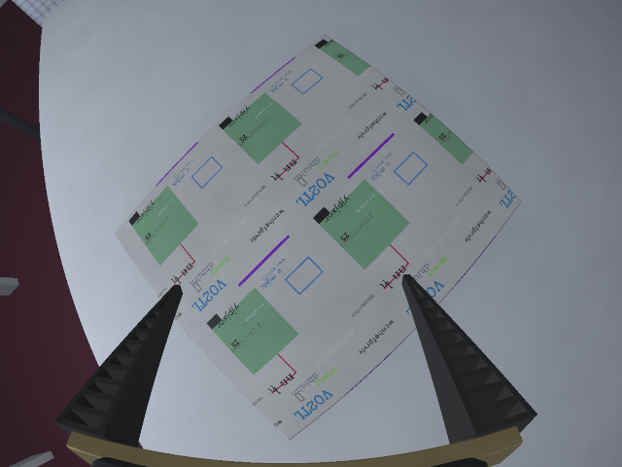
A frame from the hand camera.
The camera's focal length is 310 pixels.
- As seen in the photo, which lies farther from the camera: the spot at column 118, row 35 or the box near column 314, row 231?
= spot at column 118, row 35
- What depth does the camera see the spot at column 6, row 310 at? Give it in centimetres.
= 108.6
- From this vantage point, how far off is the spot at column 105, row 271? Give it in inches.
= 8.3
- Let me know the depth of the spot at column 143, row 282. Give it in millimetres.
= 206
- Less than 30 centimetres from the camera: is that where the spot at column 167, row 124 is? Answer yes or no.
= yes
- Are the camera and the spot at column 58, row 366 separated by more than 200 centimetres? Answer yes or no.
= no
